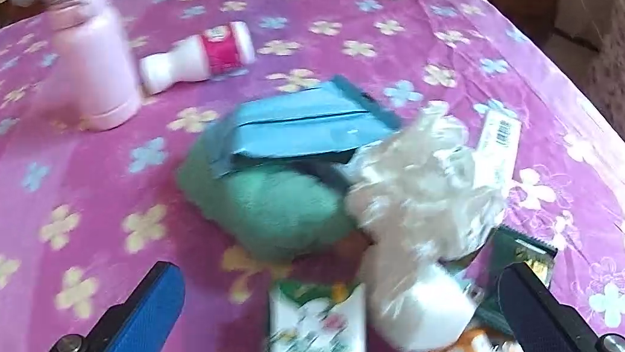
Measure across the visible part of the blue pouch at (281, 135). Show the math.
Physical span: about 13.1 cm
Opposite edges: (207, 157), (384, 107)
Apparent span = sqrt((384 - 207)^2 + (157 - 107)^2) = 184 px
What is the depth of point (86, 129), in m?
0.305
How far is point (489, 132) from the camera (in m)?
0.242
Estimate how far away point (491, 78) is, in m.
0.382
